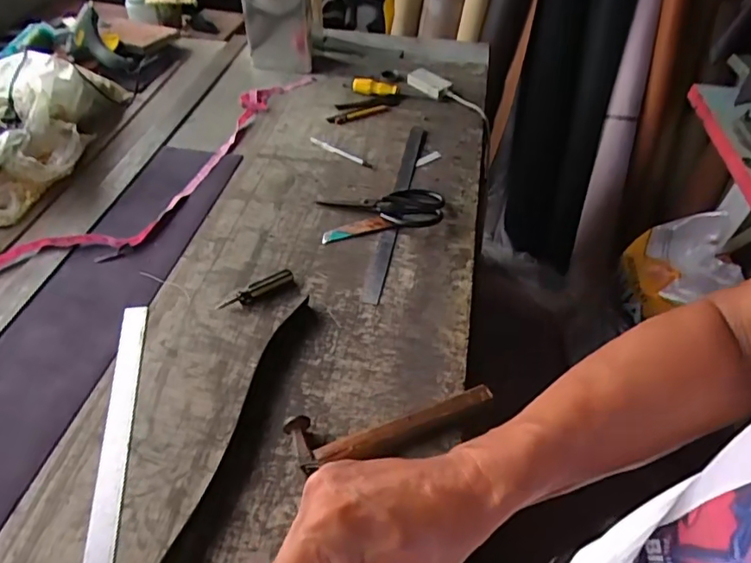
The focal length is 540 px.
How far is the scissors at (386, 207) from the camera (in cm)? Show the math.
Opposite edges: (315, 203), (445, 203)
Actual span across the view ≈ 21.6 cm
Span in pixels = 445 − 315 = 130 px
Depth = focal length × actual span ÷ span in pixels = 540 × 21.6 ÷ 130 = 89.7 cm
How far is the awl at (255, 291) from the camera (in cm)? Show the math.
Opposite edges: (216, 309), (293, 275)
Actual span across the view ≈ 12.0 cm
Span in pixels = √((293 − 216)² + (309 − 275)²) = 84 px
Depth = focal length × actual span ÷ span in pixels = 540 × 12.0 ÷ 84 = 77.1 cm
